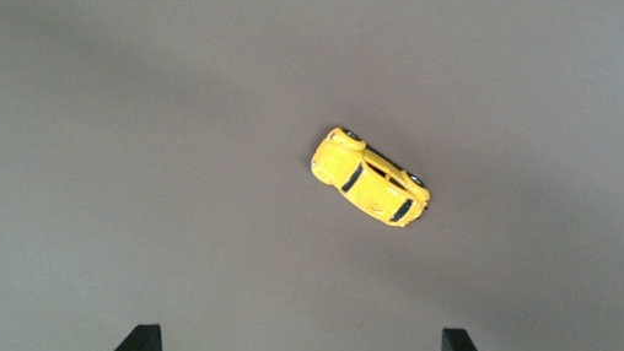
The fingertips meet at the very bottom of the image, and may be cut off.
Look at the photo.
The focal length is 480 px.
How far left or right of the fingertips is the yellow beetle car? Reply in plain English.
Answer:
Taken left-right from the claw, the yellow beetle car is located 2.1 cm to the right.
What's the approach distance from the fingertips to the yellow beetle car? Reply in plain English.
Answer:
Along where the gripper points, the separation between its tips and the yellow beetle car is 23.5 cm.
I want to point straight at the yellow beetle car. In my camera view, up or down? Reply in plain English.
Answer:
Judging by the wrist camera, the tool tip reaches alignment with the yellow beetle car by moving up.
